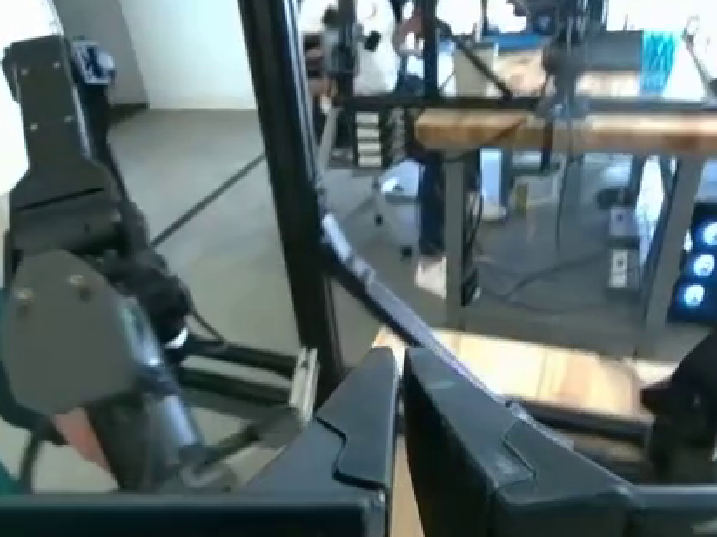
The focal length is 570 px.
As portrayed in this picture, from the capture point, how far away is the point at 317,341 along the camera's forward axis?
59.5 cm

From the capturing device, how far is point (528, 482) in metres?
0.06

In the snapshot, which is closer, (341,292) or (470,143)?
(341,292)

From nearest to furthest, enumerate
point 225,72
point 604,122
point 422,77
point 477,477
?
point 477,477, point 604,122, point 422,77, point 225,72

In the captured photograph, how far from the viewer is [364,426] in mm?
72

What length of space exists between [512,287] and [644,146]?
28.32 inches

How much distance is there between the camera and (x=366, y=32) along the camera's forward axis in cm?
173.3

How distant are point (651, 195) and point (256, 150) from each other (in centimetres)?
270.0

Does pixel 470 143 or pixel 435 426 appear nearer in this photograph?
pixel 435 426

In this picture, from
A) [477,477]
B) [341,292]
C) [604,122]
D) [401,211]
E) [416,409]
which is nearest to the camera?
[477,477]

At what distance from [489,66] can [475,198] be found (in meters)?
0.39

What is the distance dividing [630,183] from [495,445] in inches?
108.73

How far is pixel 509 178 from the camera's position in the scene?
9.096 ft

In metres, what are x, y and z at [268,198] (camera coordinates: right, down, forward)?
(-0.538, -0.415, 3.410)

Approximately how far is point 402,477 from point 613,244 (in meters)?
1.83

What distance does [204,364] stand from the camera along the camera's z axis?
2.475 ft

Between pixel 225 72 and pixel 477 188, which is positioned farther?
pixel 225 72

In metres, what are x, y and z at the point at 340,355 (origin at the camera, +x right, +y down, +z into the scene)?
(-0.020, 0.094, 0.607)

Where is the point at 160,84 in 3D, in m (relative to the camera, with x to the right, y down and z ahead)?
(-1.743, -1.625, 5.011)

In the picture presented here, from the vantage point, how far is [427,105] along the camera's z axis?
1669 mm

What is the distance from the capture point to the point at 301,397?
0.60 m

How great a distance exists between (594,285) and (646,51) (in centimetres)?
74.5

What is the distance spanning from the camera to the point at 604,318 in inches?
70.15
